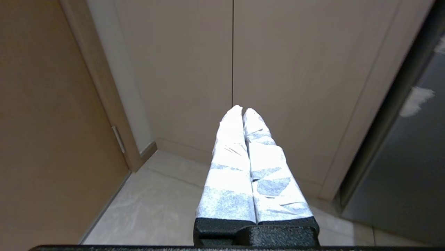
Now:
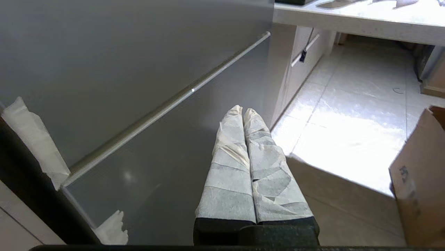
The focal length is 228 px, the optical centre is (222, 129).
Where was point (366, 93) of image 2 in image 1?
out of view
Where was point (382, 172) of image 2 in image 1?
out of view
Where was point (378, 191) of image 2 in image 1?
out of view
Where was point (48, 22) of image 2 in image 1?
out of view
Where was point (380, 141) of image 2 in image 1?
out of view
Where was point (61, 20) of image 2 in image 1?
out of view
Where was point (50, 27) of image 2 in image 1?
out of view
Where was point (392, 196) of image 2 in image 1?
out of view
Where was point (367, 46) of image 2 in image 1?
out of view
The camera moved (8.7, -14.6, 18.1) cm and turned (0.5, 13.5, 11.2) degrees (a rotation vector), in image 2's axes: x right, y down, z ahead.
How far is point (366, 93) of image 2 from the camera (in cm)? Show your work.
Same point in image 1: out of view, so can't triangulate
Estimated depth: about 184.4 cm
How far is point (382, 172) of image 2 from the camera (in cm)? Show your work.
Same point in image 1: out of view, so can't triangulate
Estimated depth: about 123.8 cm
